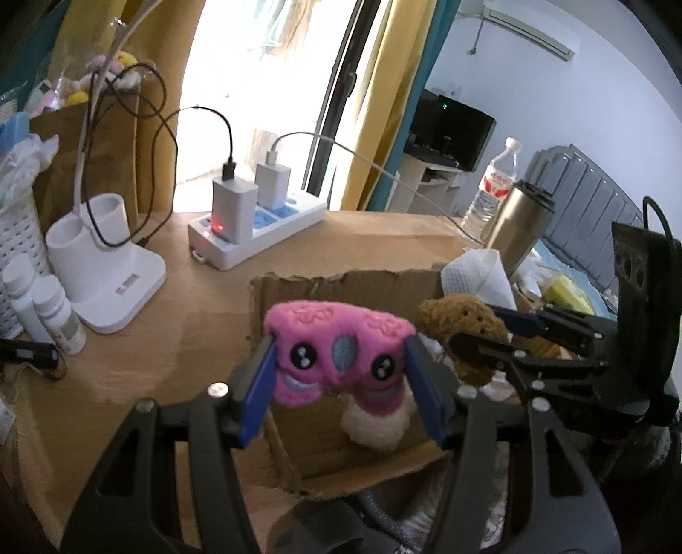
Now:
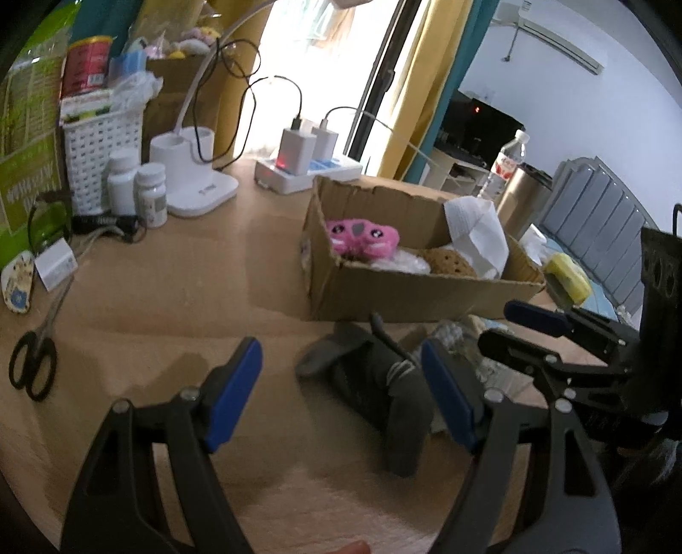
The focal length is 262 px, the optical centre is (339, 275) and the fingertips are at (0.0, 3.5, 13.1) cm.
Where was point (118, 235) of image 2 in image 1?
[37, 373]
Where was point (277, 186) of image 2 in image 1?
[216, 260]
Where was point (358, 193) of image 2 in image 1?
[320, 287]
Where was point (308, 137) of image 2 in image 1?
[245, 191]
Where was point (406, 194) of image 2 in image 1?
[390, 273]
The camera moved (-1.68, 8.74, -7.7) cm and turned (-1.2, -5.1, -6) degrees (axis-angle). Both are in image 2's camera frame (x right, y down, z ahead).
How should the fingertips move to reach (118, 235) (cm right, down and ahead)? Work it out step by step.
In image 1: (37, 373)
Lens distortion: too large to triangulate
Estimated depth ≈ 18.1 cm
Right of the camera ≈ -21.2 cm
Down from the camera ≈ -3.9 cm
Offset = (right, down, depth) - fingertips = (-21.2, -3.9, 18.1) - (0.0, 3.5, 13.1) = (-21.2, -7.4, 5.0) cm
Would closing now pinch that exact spot? no
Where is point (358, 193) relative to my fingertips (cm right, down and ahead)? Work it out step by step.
In image 1: (320, 287)
Lens distortion: small
With the camera's turn undone = (320, 287) rotated by (1.2, 5.1, 6) degrees = (342, 281)
Disparity in y = 281 - 193 = 88 px
Pixels from centre = 281 - 275 = 6 px
Depth = (focal length · move down - pixels from centre · move ahead) / disparity = (262 · 8.74 - 6 · (-7.7)) / 88 = (2289.88 - (-46.2)) / 88 = 2336.08 / 88 = 26.5 cm
Right of the camera ≈ 2.0 cm
Down from the camera ≈ -8.7 cm
Offset = (right, down, depth) - fingertips = (2.0, -8.7, 26.5) - (0.0, 3.5, 13.1) = (2.0, -12.2, 13.4) cm
Would closing now pinch that exact spot? no
